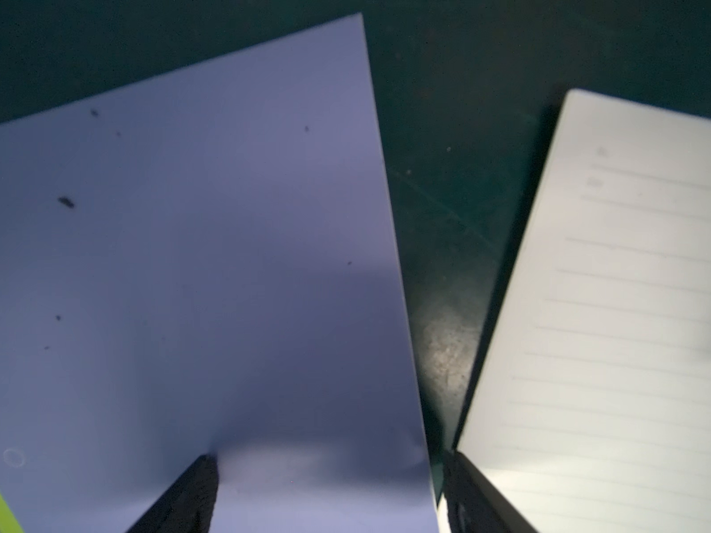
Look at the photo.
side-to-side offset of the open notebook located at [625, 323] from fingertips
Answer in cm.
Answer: 8.4 centimeters to the right.
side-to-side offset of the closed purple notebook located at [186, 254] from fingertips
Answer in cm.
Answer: 4.0 centimeters to the left.
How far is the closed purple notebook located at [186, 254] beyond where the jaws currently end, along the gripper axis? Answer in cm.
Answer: 1.4 centimeters.
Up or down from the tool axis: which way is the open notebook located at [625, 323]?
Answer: Up.
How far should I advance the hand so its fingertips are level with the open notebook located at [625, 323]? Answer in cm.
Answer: 0.8 centimeters.
